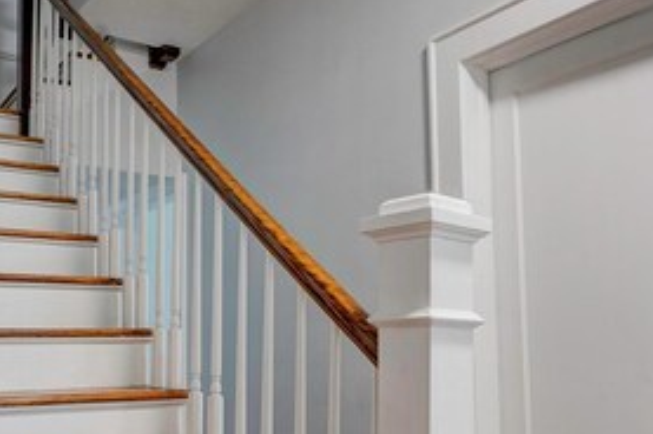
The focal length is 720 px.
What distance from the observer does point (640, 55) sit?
6.79 ft

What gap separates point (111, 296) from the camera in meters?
2.35

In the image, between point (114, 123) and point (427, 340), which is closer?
point (427, 340)

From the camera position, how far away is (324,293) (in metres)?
1.44

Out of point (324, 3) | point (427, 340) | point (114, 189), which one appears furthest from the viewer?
point (324, 3)

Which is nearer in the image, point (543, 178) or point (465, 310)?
point (465, 310)

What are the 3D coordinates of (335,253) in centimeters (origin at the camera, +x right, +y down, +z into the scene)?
(3, 15, 273)

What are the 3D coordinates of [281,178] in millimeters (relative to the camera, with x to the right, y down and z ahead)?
(-201, -153, 3060)

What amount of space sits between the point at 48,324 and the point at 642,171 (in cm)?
179

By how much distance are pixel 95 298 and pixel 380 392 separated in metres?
1.36

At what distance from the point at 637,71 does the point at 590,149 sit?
0.23 meters

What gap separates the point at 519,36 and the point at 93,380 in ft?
5.23

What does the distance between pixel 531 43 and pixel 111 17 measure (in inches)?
81.9

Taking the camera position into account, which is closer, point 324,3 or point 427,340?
point 427,340

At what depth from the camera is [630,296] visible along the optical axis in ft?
6.50

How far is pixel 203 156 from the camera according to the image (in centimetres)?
188

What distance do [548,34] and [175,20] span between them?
1962 mm

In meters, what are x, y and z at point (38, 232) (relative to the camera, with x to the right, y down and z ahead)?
(-1.03, 0.06, 2.47)

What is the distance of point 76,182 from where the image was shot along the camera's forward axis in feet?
9.16

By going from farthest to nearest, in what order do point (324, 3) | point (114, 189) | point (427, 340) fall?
point (324, 3) → point (114, 189) → point (427, 340)

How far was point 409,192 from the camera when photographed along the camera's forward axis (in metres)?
2.49

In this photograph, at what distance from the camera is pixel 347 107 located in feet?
9.12

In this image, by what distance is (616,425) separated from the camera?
1951 mm
